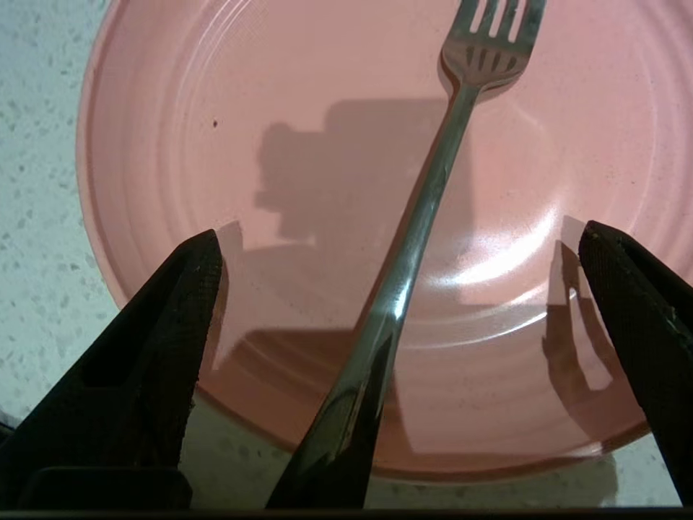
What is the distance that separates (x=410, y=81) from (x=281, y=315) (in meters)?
0.083

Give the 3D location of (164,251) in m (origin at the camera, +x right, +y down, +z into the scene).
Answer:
(-0.052, -0.002, 0.137)

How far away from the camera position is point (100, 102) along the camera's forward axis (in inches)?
5.41

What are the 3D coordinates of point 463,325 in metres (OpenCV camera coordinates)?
(0.033, 0.018, 0.131)

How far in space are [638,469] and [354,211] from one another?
0.104 m

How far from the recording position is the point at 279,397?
0.397 ft

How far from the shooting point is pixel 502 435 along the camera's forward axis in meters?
0.111

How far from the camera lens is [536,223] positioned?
0.440ft

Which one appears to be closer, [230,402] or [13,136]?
[230,402]

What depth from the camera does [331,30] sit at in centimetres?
15.4

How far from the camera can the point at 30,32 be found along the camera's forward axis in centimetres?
17.9

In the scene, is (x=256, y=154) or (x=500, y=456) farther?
(x=256, y=154)

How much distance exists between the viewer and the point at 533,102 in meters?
0.140

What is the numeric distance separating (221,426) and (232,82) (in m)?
0.108

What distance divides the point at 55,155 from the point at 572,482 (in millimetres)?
193

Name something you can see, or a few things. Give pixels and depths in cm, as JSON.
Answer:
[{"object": "pink plate", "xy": [245, 144], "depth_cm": 15.1}, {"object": "silver fork", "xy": [421, 209], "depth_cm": 12.9}]

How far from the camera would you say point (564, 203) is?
0.134 meters
